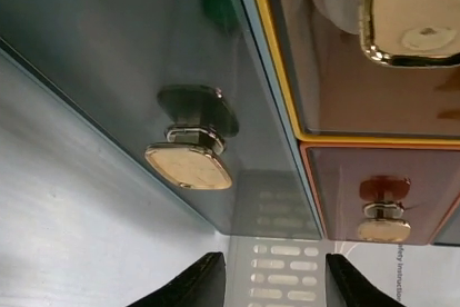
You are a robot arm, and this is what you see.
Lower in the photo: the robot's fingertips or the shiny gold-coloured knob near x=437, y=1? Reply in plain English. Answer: In the photo, the robot's fingertips appear lower than the shiny gold-coloured knob near x=437, y=1.
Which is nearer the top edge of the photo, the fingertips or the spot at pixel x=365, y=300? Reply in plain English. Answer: The fingertips are closer to the top edge than the spot at pixel x=365, y=300.
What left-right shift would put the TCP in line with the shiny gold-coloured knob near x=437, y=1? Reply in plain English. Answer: To line the gripper up with the shiny gold-coloured knob near x=437, y=1, it needs to move 1.2 inches right.
